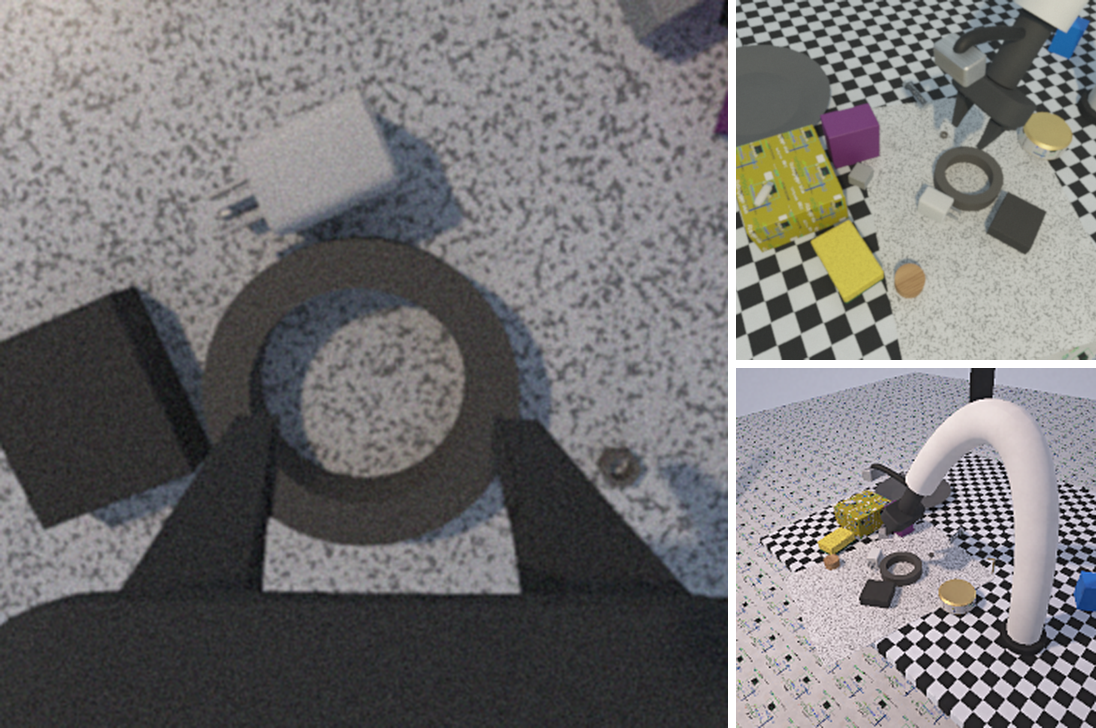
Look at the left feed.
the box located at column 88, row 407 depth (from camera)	232 millimeters
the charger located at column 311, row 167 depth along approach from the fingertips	96 millimeters
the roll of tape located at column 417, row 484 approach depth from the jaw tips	58 millimeters
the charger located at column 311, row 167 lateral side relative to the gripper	Left
